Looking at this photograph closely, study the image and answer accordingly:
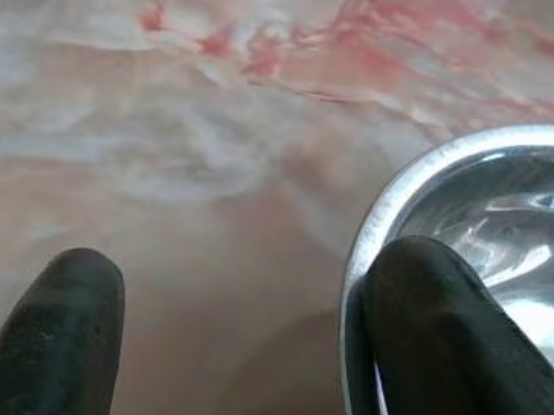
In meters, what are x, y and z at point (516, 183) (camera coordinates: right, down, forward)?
(0.058, -0.006, 0.159)

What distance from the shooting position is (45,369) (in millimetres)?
64

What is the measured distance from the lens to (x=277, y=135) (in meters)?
0.200

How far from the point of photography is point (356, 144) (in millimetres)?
211

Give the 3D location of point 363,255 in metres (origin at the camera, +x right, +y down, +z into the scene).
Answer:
(0.017, 0.010, 0.123)

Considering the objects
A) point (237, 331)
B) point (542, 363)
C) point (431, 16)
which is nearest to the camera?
point (542, 363)

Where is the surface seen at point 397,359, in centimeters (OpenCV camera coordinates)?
(1.7, 2.2, 8.9)

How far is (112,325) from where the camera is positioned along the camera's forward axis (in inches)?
3.49

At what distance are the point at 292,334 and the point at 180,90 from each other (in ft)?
0.292

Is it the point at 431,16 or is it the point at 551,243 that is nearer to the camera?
the point at 551,243

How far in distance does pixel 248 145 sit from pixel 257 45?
5.3cm

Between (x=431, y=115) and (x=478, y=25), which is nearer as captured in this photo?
(x=431, y=115)

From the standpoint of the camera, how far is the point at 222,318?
150 millimetres

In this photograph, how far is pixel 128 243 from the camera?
0.154 meters

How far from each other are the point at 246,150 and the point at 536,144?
0.262ft

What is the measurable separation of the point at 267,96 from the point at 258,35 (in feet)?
0.111

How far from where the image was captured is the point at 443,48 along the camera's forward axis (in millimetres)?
273

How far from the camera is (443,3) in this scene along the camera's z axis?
0.984ft

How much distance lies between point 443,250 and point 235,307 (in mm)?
68

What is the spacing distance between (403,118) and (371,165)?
3.3cm

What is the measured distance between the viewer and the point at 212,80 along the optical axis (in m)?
0.207

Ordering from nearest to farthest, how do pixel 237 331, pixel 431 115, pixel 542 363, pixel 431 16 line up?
pixel 542 363 → pixel 237 331 → pixel 431 115 → pixel 431 16
